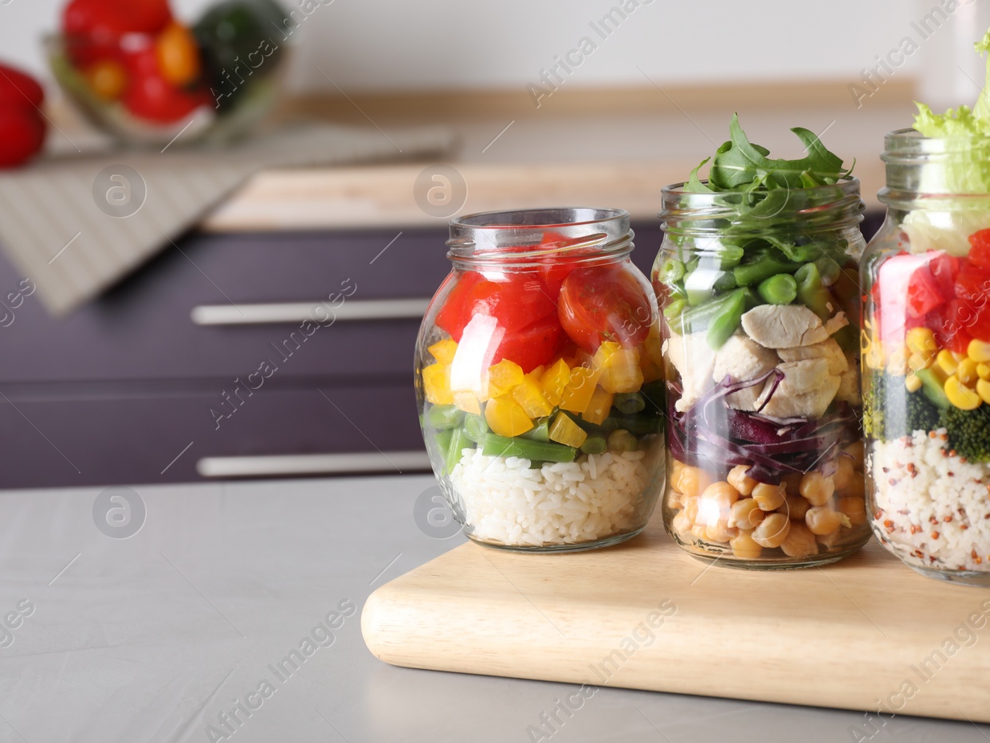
Query: which one closer to camera, the surface at x=772, y=573 or the glass bowl of peppers at x=166, y=61? Answer in a sentence.
Result: Depth-wise, of the surface at x=772, y=573 and the glass bowl of peppers at x=166, y=61, the nearer is the surface at x=772, y=573.
Query: Which is nearest the camera out of the surface at x=443, y=382 and the surface at x=276, y=211? Answer in a sentence.
Result: Depth-wise, of the surface at x=443, y=382 and the surface at x=276, y=211, the nearer is the surface at x=443, y=382.
Query: Estimate how far from the lens the surface at x=692, y=222 is. Answer in a sentence.
Result: The distance between the lens and the surface at x=692, y=222 is 652 millimetres.
Query: Say how far the glass bowl of peppers at x=166, y=61 is from the surface at x=443, y=382. Answer in a sentence.
Result: The actual distance between the glass bowl of peppers at x=166, y=61 and the surface at x=443, y=382 is close to 765 millimetres.
